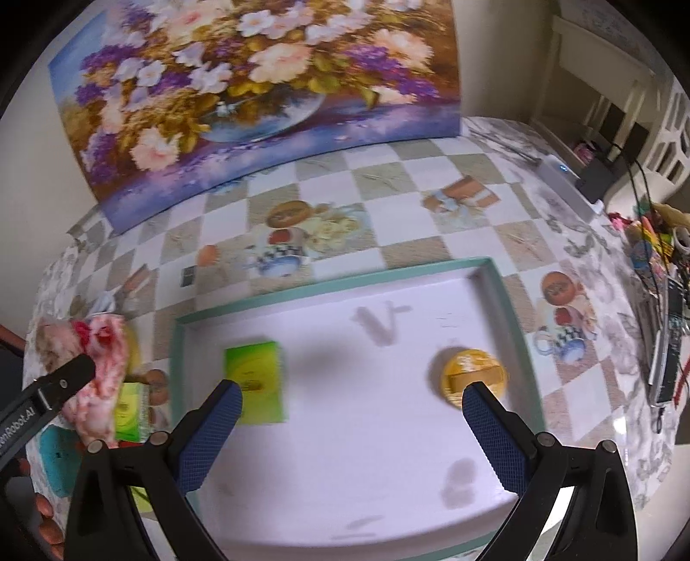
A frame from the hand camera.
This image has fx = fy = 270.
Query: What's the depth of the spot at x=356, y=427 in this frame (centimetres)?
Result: 19.0 centimetres.
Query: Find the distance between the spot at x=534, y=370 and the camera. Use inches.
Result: 6.5 inches.
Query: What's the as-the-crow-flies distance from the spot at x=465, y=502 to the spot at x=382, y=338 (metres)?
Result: 0.159 metres.
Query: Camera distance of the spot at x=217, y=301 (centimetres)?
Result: 24.7 centimetres.
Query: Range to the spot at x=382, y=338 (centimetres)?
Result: 21.6 centimetres.
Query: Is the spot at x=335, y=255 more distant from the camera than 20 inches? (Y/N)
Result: N.
